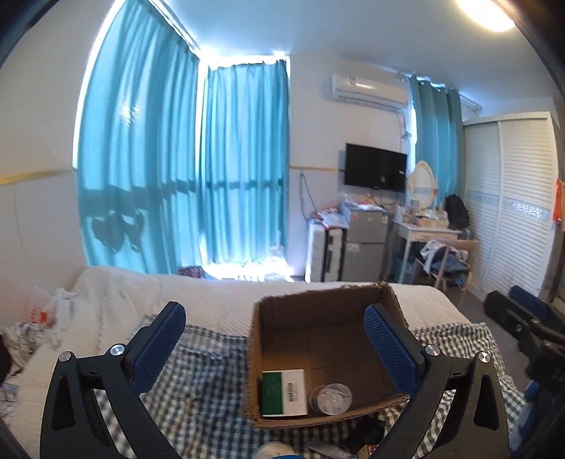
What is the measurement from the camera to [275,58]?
1.775 m

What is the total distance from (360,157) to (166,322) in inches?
88.67

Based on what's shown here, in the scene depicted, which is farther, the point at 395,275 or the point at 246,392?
the point at 395,275

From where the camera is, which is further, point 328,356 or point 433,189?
point 433,189

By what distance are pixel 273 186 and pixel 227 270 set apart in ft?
3.262

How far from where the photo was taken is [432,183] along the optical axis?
191.6cm

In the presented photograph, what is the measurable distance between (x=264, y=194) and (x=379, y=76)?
1.945 m

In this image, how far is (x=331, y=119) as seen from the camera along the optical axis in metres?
1.915

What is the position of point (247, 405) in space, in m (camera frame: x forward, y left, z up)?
(0.248, 0.039, -0.236)

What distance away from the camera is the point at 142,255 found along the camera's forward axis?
111.5 cm

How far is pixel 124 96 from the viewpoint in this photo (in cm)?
78.3

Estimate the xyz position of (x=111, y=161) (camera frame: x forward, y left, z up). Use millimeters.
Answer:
(838, 855, 423)

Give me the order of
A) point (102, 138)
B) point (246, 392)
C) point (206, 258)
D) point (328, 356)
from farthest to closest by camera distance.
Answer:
point (206, 258) > point (102, 138) > point (328, 356) > point (246, 392)

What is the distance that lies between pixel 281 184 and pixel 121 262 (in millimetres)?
1692

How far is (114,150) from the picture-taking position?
839mm

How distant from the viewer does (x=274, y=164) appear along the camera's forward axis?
216.8 centimetres

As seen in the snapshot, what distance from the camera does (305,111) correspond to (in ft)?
6.295

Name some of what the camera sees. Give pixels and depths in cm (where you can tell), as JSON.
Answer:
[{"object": "cardboard box", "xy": [319, 357], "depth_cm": 41.9}, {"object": "clear cotton-swab jar", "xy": [330, 398]}, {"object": "green-and-white medicine box", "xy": [283, 392], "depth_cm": 31.1}]
